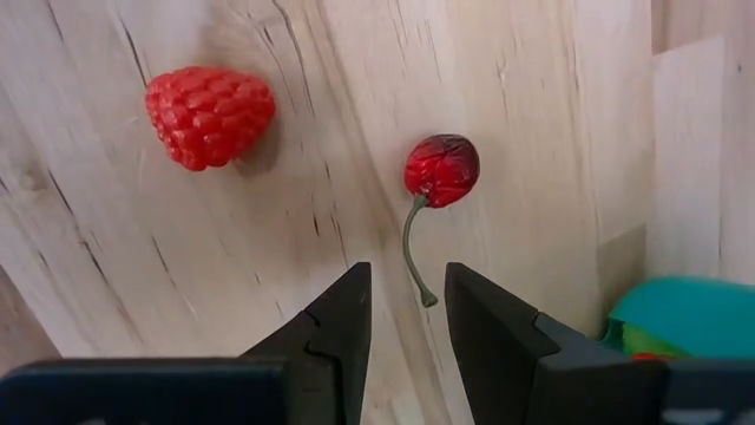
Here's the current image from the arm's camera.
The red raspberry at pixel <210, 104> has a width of 27 mm.
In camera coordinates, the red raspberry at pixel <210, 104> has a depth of 81 mm.
